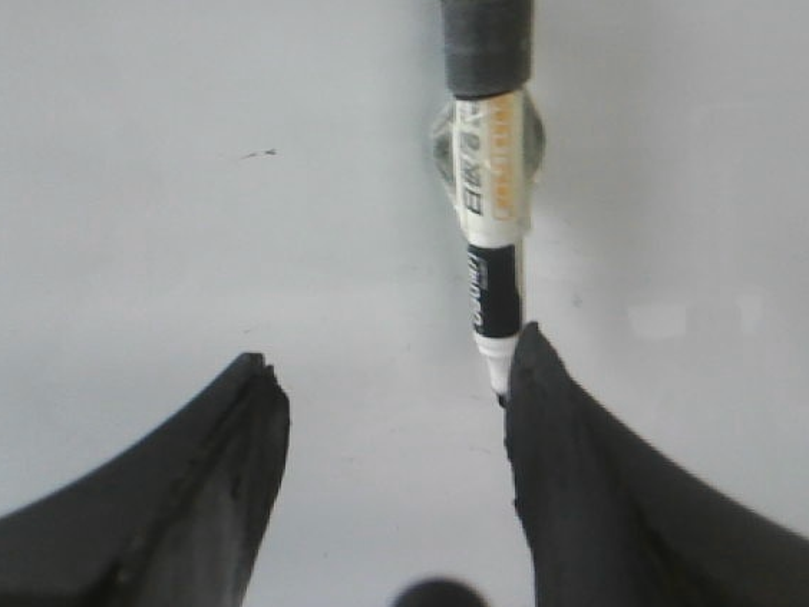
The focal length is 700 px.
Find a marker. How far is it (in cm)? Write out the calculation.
Position in the image: (489, 141)
Endpoints: (439, 167), (537, 167)
Span in pixels = 537 - 439 = 98 px
True span ~ 2.5 cm
Distance = focal length * true span / span in pixels = 700 * 2.5 / 98 = 17.9 cm
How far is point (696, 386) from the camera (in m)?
0.24
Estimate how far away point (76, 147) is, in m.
0.20
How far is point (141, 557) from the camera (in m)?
0.07
